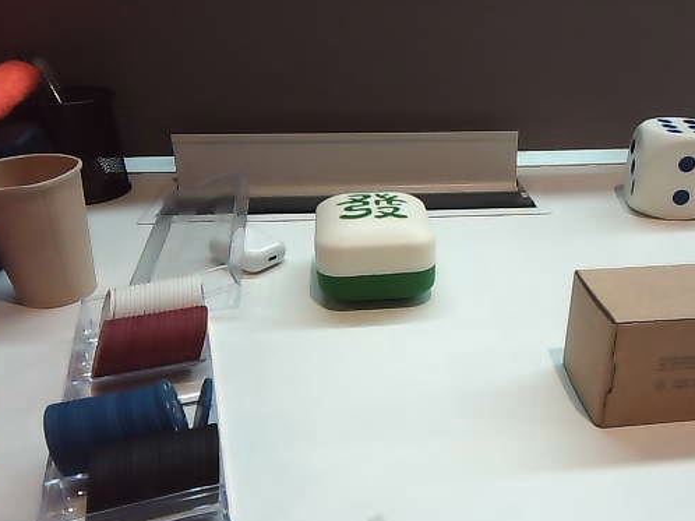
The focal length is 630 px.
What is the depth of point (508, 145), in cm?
69.7
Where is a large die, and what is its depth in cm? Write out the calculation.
Location: (677, 165)
Edges: (673, 219), (684, 118)
Span in pixels = sqrt((684 - 673)^2 + (219 - 118)^2) = 102 px
Actual span: about 10.3 cm
Distance from the camera = focal length * actual span / span in pixels = 630 * 10.3 / 102 = 63.6 cm
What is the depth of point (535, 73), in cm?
69.7
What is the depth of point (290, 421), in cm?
35.4
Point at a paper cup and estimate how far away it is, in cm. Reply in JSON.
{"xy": [39, 226], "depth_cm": 42.7}
